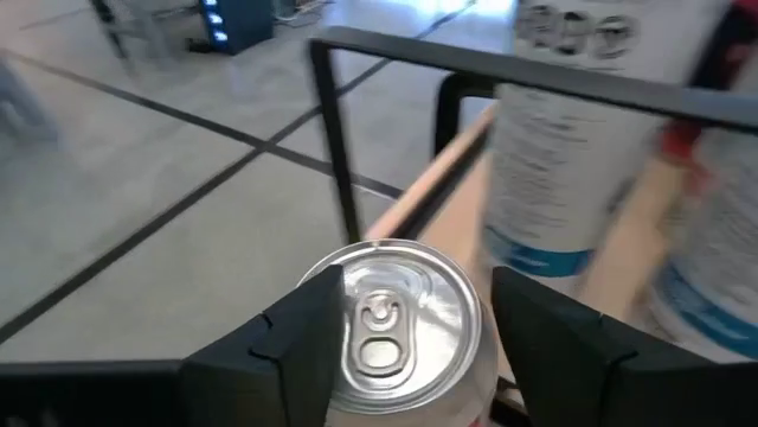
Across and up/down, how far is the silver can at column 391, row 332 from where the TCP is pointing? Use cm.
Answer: 0.8cm to the left; 0.7cm down
